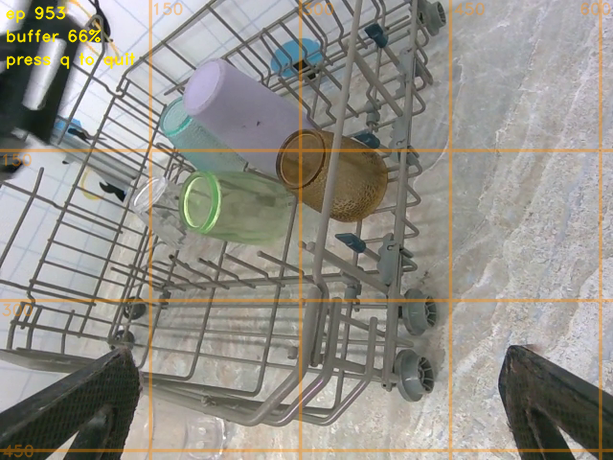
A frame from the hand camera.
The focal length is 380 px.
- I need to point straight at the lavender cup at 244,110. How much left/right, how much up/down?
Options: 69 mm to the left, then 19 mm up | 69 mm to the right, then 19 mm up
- 69 mm to the left, then 19 mm up
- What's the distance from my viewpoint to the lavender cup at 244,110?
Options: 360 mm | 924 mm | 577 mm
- 360 mm
